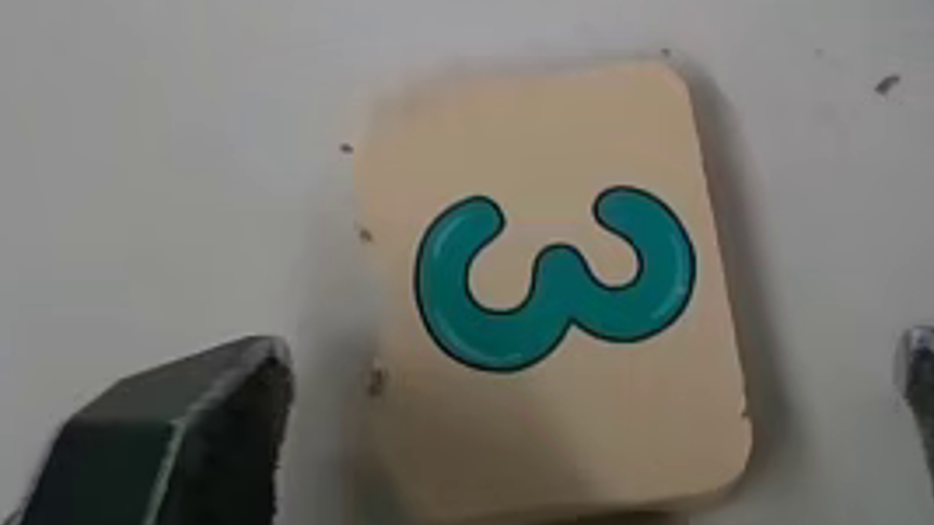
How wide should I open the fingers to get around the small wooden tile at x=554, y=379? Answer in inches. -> 1.0 inches.
